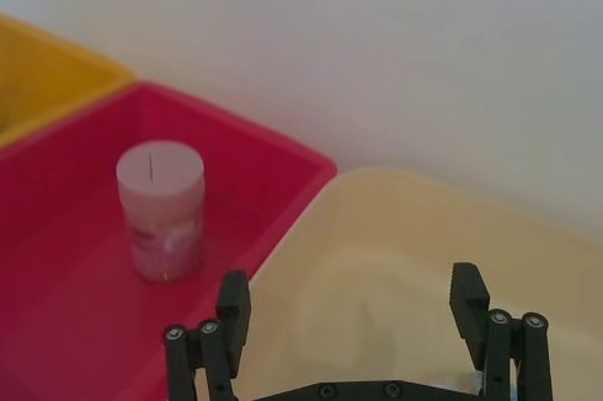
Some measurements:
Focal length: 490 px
Ignore everything else; how wide is the pink canister in cm? Answer in JSON. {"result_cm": 4.6}
Could you estimate how far the pink canister is from the camera in cm? Answer in JSON. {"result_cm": 27.7}
Estimate the actual length of the pink canister. Give it in cm. Answer in JSON. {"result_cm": 9.3}
